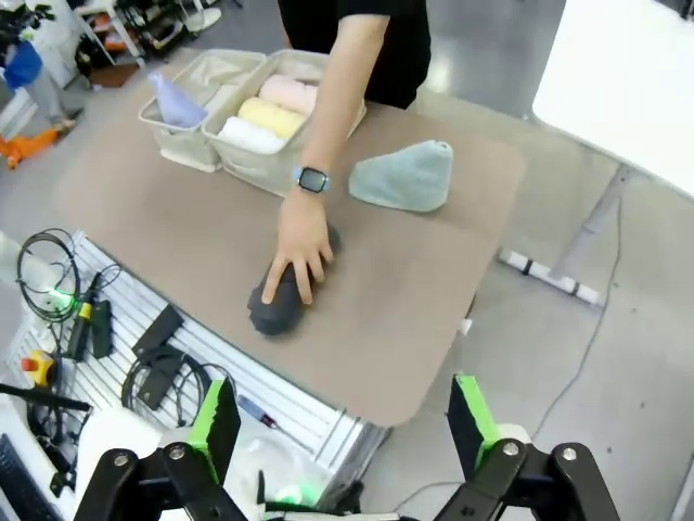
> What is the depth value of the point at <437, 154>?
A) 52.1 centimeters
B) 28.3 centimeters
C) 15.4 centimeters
A) 52.1 centimeters
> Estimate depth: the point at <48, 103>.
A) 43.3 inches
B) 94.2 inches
B) 94.2 inches
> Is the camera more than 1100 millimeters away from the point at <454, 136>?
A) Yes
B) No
B) No
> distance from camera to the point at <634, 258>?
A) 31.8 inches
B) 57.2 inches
B) 57.2 inches
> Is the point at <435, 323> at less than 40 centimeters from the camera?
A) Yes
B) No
B) No
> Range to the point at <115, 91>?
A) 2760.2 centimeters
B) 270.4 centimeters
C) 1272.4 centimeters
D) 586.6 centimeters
B) 270.4 centimeters
